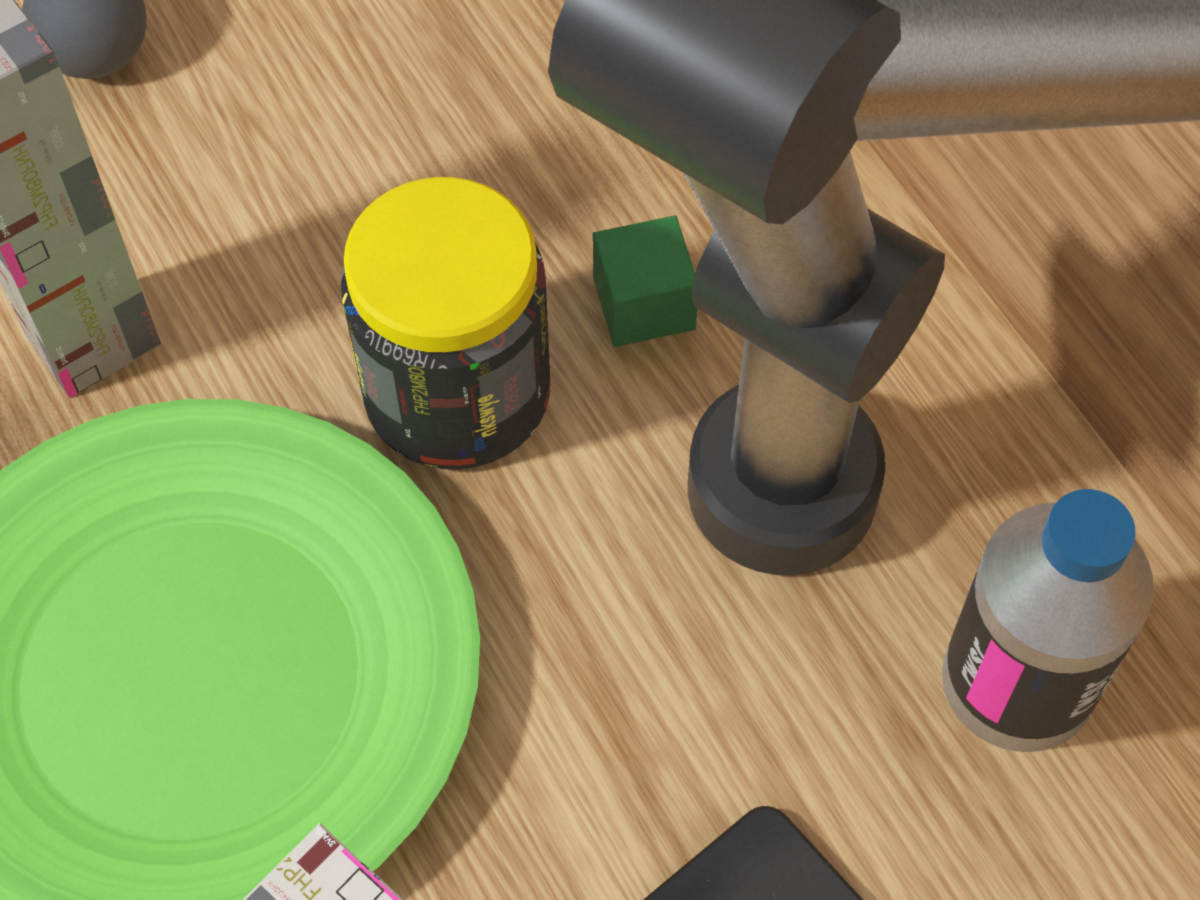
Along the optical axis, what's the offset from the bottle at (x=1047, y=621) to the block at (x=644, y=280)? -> ~6.0 inches
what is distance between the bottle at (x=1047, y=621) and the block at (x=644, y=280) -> ~9.7 inches
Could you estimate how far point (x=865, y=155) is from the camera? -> ~37.7 inches
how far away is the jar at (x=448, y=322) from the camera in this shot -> ~30.8 inches
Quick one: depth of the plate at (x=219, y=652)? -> ~32.8 inches
